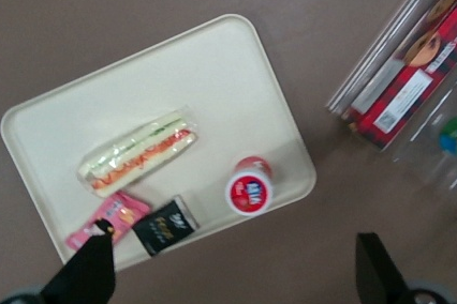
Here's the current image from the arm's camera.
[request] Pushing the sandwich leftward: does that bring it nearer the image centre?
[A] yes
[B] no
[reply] B
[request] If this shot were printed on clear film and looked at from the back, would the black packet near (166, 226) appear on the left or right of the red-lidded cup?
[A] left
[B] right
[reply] B
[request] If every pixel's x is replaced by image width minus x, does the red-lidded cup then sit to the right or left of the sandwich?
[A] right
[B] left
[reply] B
